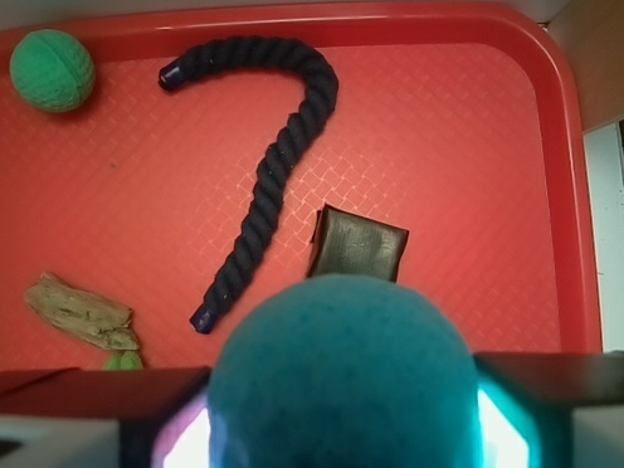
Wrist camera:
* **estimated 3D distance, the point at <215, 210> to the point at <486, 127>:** 16.0 cm
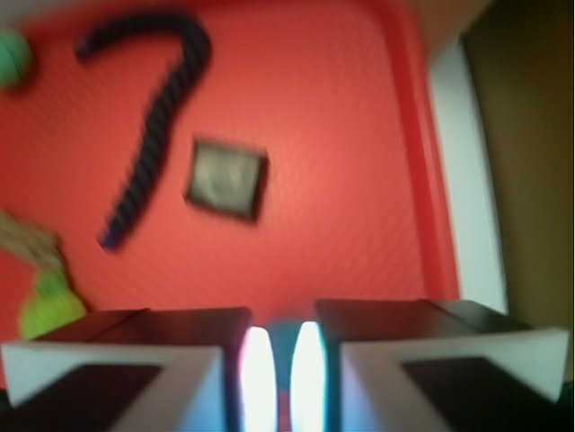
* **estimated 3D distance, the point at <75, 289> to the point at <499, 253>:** 28.7 cm
